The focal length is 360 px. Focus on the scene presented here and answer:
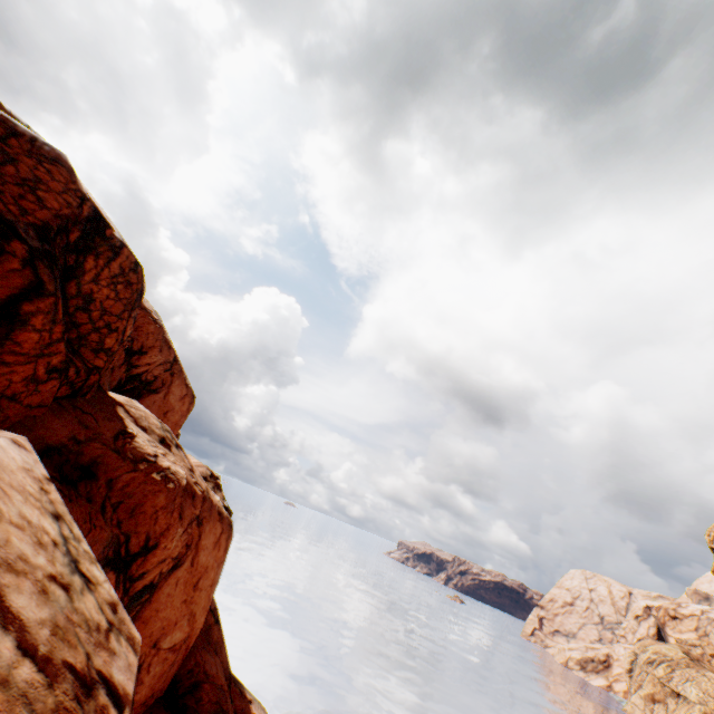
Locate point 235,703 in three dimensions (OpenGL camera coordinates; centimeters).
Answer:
(-896, -2564, -2642)

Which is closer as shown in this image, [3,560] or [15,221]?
[3,560]

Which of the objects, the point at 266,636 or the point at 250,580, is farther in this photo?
the point at 250,580

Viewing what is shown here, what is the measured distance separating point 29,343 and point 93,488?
5.30m

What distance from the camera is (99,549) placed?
444 inches

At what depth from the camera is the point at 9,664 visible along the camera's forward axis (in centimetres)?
280

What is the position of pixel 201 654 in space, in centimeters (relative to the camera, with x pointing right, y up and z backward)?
(-943, -1801, -2162)

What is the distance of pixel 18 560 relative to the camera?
11.6 feet

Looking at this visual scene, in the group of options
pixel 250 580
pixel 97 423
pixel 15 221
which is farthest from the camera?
pixel 250 580

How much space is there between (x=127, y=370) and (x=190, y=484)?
1210cm

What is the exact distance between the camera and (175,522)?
47.4 feet

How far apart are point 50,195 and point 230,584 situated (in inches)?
2530

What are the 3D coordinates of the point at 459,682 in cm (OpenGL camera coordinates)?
(1553, -4948, -5431)

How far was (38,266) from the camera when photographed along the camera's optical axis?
9367mm

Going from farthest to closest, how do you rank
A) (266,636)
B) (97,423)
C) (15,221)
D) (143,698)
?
(266,636) > (143,698) > (97,423) > (15,221)

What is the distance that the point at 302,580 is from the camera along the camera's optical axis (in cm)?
7881

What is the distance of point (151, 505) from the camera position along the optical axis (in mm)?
13141

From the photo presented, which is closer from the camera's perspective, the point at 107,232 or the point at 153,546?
the point at 107,232

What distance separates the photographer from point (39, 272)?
935cm

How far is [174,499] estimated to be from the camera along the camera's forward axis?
14.3 meters

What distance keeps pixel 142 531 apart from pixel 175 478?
7.44 ft

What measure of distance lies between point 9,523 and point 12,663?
1.49m

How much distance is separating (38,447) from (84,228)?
281 inches
